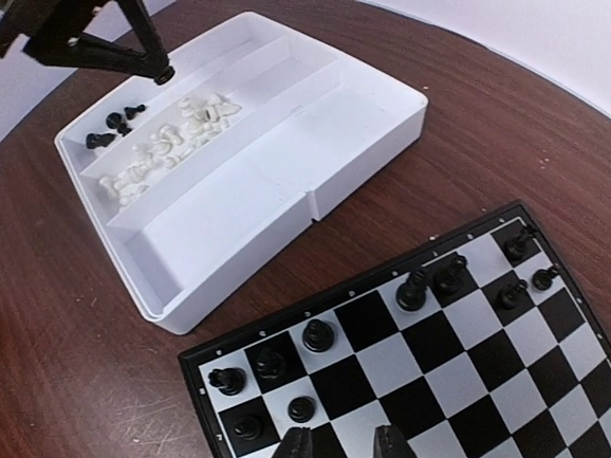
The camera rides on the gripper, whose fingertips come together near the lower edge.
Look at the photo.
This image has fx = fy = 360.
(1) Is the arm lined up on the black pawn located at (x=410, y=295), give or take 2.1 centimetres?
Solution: no
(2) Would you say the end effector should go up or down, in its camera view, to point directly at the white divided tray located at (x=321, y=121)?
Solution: up
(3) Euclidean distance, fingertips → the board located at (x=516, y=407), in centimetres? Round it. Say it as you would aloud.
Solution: sixteen centimetres
